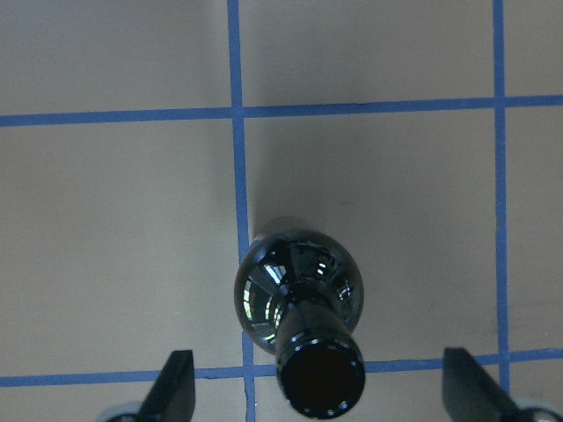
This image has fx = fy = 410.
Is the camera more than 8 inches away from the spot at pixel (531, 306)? Yes.
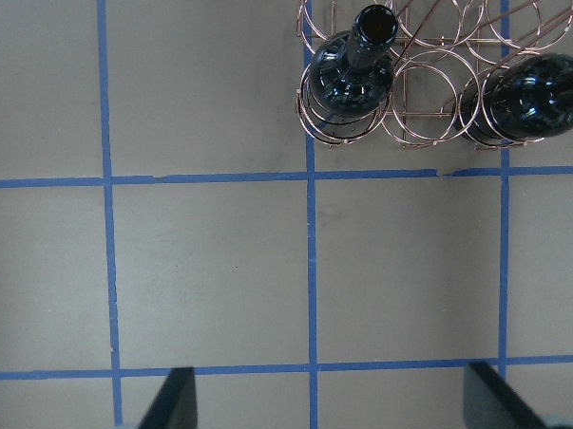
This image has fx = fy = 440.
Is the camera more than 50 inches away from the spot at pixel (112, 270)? No.
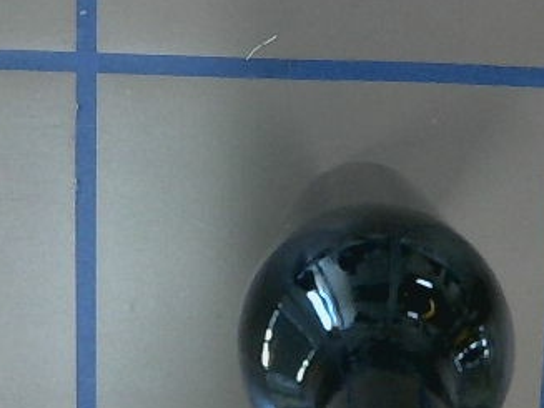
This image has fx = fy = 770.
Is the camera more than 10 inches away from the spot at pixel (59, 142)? Yes.
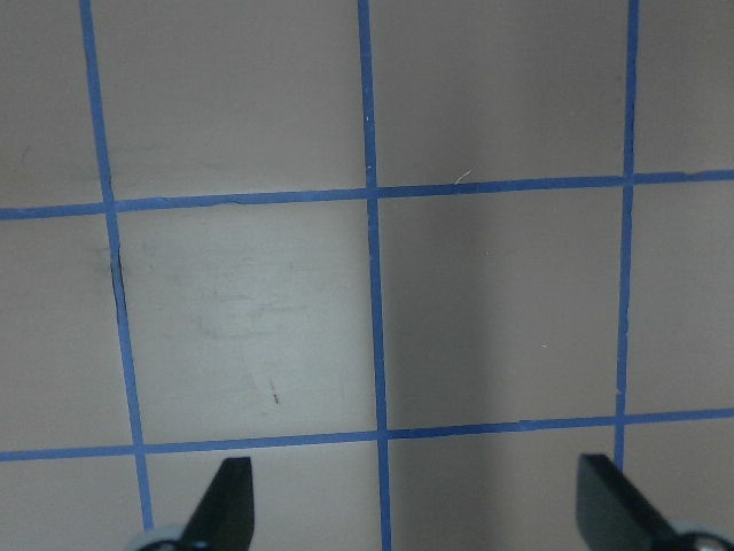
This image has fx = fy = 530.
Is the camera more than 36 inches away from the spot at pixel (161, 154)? No.
